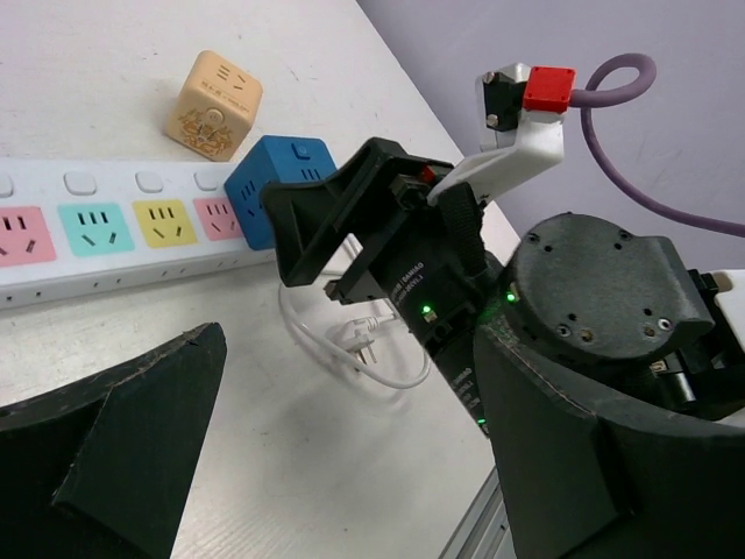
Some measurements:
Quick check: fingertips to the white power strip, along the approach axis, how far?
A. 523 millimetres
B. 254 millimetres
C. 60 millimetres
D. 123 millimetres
D.
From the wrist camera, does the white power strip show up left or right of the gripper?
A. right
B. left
B.
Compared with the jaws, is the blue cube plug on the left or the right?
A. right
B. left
B.
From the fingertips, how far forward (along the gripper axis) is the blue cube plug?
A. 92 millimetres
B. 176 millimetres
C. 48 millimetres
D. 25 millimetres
B.
